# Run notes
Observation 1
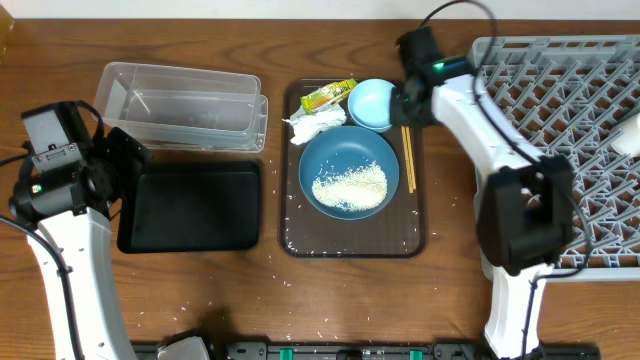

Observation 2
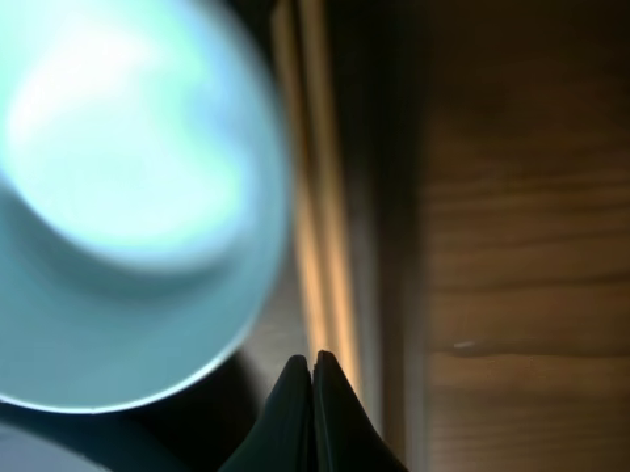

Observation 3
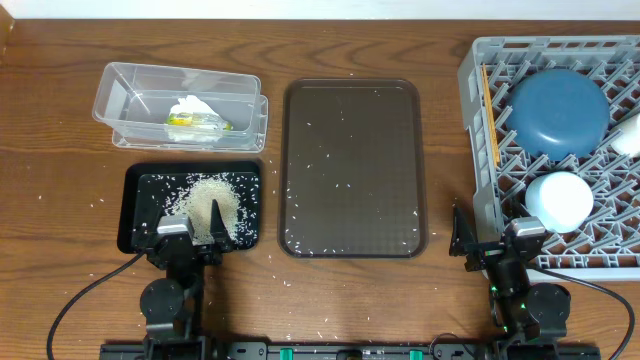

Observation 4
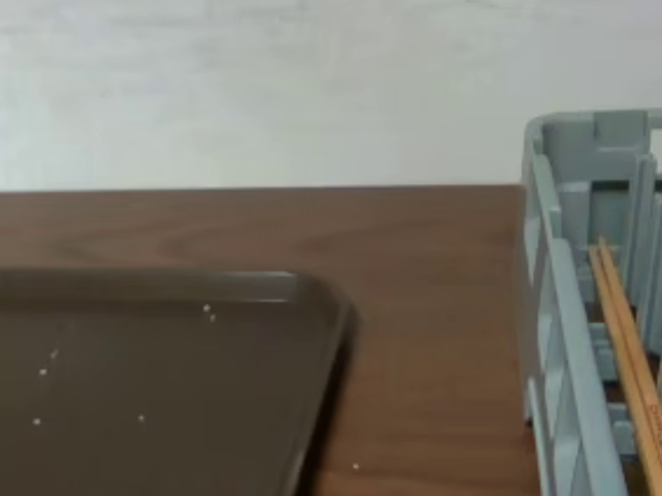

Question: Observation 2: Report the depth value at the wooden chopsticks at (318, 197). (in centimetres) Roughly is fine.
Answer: Approximately 15 centimetres.

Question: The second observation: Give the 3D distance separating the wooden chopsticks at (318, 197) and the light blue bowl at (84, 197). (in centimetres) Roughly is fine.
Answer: Somewhere around 8 centimetres.

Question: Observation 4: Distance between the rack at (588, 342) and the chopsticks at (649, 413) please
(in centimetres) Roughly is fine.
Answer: About 10 centimetres apart.

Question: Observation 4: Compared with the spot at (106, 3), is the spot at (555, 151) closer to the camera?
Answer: Yes

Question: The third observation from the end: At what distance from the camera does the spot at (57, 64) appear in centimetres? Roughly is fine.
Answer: The camera is 14 centimetres from the spot at (57, 64).

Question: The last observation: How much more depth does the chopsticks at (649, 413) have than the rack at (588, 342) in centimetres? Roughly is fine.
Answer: 7 centimetres farther.

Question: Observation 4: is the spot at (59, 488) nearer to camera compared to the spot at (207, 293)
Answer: Yes

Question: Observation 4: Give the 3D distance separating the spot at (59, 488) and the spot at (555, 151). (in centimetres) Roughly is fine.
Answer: ~32 centimetres

